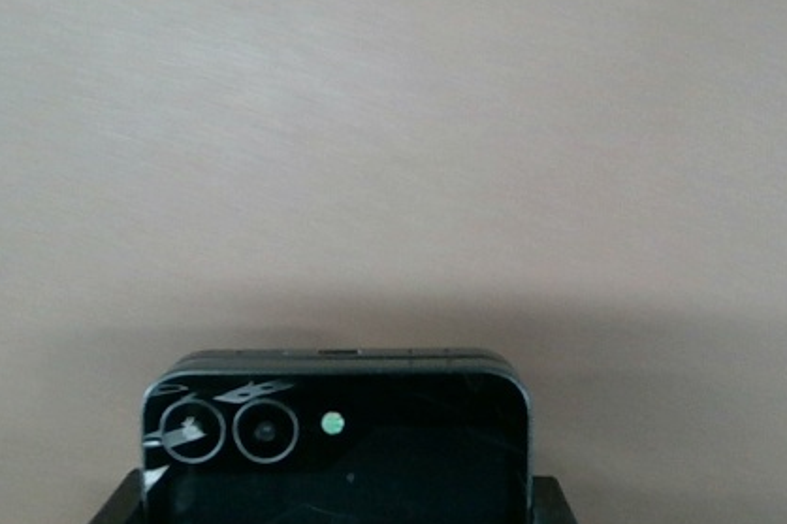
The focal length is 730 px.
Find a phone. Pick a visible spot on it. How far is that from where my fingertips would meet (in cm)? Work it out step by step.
Where the fingertips would meet: pixel (344, 501), depth: about 16.4 cm
Phone: pixel (339, 491), depth: about 13.2 cm
Ahead = object depth - fingertip depth = 13.2 - 16.4 = -3.2 cm
Right of the fingertips: about 0.1 cm
Down from the fingertips: about -1.4 cm
Distance = sqrt(ahead^2 + right^2 + down^2) = sqrt((-3.2)^2 + 0.1^2 + (-1.4)^2) = 3.5 cm
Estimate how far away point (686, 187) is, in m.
0.190
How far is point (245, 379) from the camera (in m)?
0.131
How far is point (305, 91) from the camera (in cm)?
18.8
